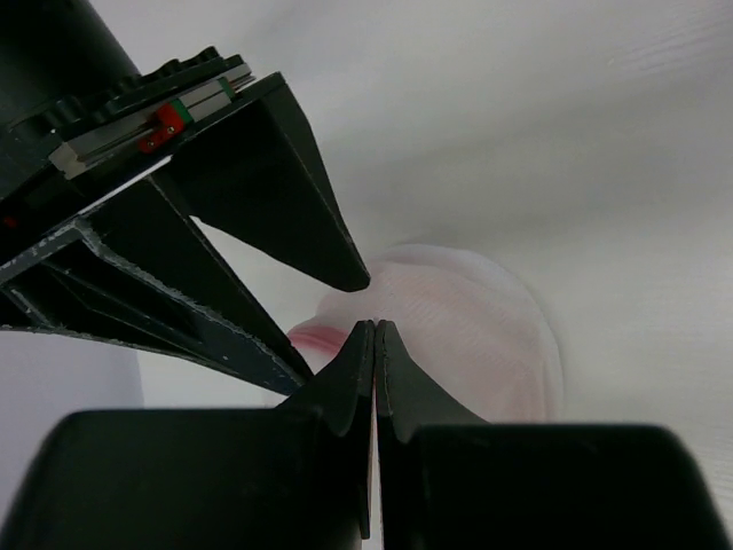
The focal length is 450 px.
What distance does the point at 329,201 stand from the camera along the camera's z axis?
6.54 inches

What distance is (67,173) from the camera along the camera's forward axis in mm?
105

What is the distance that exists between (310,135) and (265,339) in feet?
0.266

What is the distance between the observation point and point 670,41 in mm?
217

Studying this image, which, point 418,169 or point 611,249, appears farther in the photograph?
point 418,169

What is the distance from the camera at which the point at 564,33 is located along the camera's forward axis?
0.803 feet

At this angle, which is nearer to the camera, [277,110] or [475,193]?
[277,110]

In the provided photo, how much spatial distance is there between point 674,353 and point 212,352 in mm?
229

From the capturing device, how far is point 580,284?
0.837ft

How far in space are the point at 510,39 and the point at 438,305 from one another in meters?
0.168

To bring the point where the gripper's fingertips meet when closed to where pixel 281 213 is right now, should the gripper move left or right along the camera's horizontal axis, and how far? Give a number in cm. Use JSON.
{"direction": "left", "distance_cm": 3.6}

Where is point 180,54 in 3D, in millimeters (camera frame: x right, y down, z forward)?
(-199, -229, 458)

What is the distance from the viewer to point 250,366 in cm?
13.3

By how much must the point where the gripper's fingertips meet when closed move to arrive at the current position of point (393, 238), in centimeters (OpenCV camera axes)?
(1.4, -4.6, 17.8)

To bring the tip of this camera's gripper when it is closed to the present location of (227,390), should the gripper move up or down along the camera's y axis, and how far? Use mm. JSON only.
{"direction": "down", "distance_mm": 103}

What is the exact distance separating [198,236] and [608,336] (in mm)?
227

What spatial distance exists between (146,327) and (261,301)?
0.947ft

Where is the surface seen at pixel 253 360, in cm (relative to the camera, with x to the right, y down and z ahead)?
(-3.5, 2.5, 13.1)

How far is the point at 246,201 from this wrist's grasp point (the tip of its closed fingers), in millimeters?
74

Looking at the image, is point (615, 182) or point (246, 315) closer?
point (246, 315)

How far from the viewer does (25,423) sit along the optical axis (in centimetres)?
51.8

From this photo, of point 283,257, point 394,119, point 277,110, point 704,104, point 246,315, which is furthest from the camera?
point 394,119

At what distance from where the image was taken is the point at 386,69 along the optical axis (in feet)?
1.032

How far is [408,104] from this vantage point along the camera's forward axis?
0.308 m

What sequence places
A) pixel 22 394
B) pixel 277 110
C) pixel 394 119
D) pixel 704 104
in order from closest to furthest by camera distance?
pixel 277 110, pixel 704 104, pixel 394 119, pixel 22 394

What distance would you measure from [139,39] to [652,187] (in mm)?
540

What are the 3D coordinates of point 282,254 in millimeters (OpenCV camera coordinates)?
(-37, -8, 184)
